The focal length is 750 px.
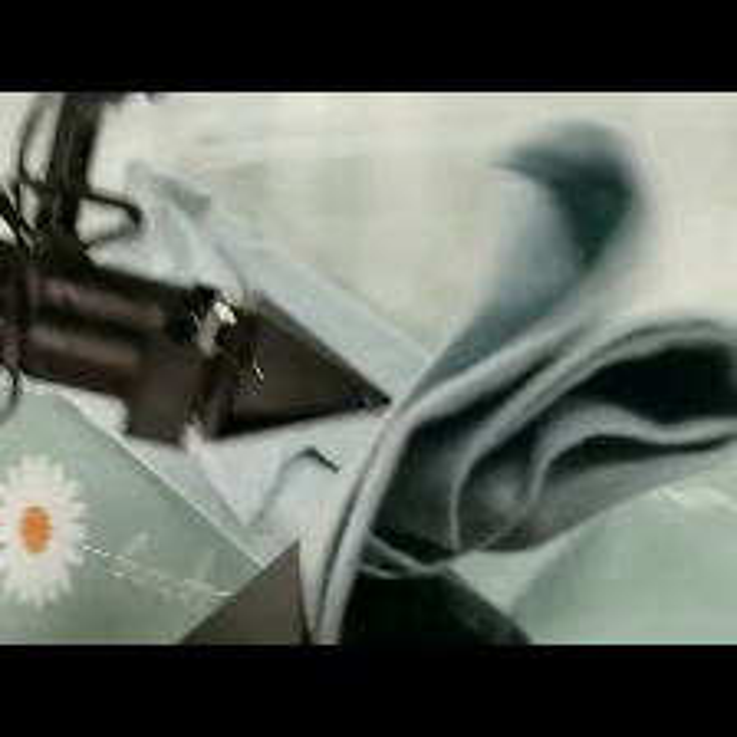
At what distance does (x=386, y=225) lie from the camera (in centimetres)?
46.3

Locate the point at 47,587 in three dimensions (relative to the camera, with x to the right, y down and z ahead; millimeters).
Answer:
(-214, 140, 594)

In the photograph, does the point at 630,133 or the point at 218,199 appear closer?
the point at 630,133

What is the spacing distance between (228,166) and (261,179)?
0.107ft

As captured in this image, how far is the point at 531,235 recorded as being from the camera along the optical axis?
16.32 inches

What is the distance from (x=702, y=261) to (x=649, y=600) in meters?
0.17

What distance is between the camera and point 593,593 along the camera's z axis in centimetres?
38.2

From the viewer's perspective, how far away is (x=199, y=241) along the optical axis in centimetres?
53.6

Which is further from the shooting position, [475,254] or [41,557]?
[41,557]

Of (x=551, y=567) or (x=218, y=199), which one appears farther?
(x=218, y=199)

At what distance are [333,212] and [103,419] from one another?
0.24 meters

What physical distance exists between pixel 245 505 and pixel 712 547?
0.874ft

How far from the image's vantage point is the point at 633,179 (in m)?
0.39

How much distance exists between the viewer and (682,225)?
374mm

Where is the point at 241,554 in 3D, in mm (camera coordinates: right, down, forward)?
(-52, 96, 500)

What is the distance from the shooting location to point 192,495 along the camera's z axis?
0.53 metres

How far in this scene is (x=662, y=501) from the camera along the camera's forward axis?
36.8 cm

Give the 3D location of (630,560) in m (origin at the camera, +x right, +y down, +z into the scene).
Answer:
(0.154, 0.075, 0.375)

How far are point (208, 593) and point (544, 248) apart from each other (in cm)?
30.8

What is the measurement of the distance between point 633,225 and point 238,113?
0.29m

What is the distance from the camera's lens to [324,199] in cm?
49.0
